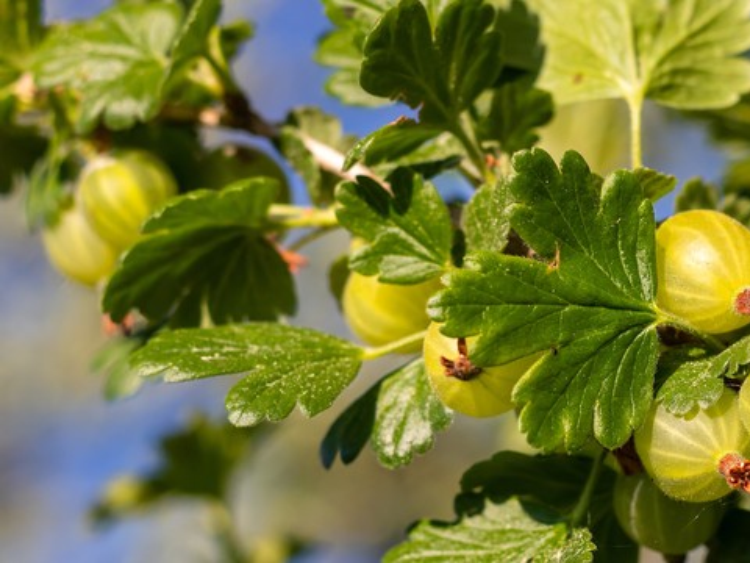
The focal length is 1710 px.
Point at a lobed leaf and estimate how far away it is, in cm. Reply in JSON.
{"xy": [569, 302], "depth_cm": 22.4}
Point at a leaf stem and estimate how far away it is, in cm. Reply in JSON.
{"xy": [588, 491], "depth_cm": 24.4}
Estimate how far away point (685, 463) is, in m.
0.22
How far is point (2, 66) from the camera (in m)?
0.32
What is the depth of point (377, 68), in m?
0.24
